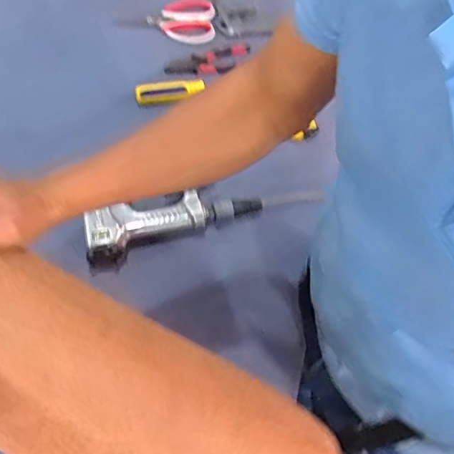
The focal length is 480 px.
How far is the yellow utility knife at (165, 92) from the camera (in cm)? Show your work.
Edges: (134, 95), (205, 87)
Actual size parallel to the image plane ≈ 11.6 cm
Size in pixels = √((205 − 134)² + (95 − 87)²) = 71 px
Distance = focal length × actual size ÷ size in pixels = 480 × 11.6 ÷ 71 = 78.4 cm
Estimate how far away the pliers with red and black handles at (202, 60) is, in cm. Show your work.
Edges: (164, 71), (250, 51)
Actual size parallel to the image plane ≈ 15.5 cm
Size in pixels = √((250 − 164)² + (71 − 51)²) = 88 px
Distance = focal length × actual size ÷ size in pixels = 480 × 15.5 ÷ 88 = 84.5 cm
